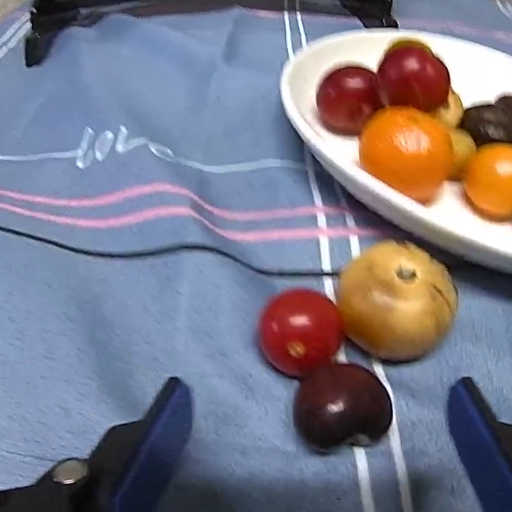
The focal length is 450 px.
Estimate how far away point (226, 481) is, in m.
0.127
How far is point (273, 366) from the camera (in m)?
0.157
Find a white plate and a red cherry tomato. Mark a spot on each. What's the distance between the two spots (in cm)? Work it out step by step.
White plate: at (486, 74), depth ≈ 32.7 cm
Red cherry tomato: at (300, 327), depth ≈ 14.6 cm
Difference across the image ≈ 22.8 cm
Depth difference = 32.7 - 14.6 = 18.1 cm
Total distance = √(difference across the image² + depth difference²) = √(22.8² + 18.1²) = 29.1 cm
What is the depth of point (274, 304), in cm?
15.2
